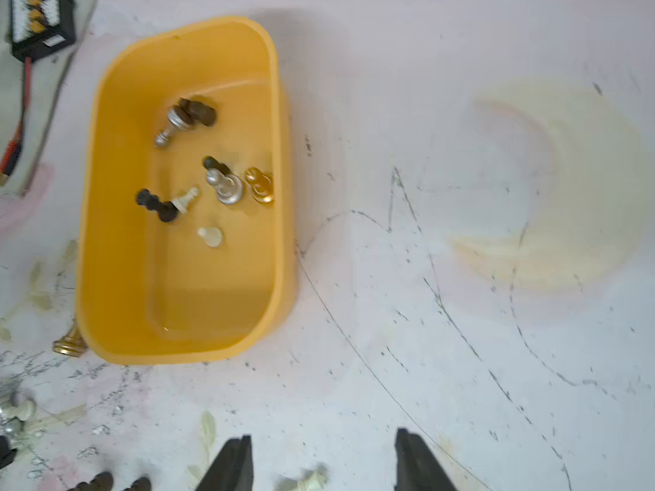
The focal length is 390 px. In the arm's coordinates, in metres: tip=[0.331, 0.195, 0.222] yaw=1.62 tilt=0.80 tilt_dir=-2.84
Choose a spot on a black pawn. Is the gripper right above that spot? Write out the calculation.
Black pawn: pixel (145, 198)
Spot straight below the gripper: (387, 397)
Gap right in the picture ≈ -0.185 m
Gap up in the picture ≈ 0.139 m
Picture right, in the arm's axes = (cos(yaw), sin(yaw)) = (cos(1.62), sin(1.62)) = (-0.049, 0.999)
Picture up, in the arm's axes = (-sin(yaw), cos(yaw)) = (-0.999, -0.049)
Move = gap right · picture right + gap up · picture up = -0.185 · (-0.049, 0.999) + 0.139 · (-0.999, -0.049) = (-0.130, -0.192) m
Target = tip + move = (0.331, 0.195) + (-0.130, -0.192) = (0.201, 0.003) m
Distance to move = √((-0.130)² + (-0.192)²) = 0.232 m
Lined up (within 0.02 m)? 0.232 ≥ 0.02, so no
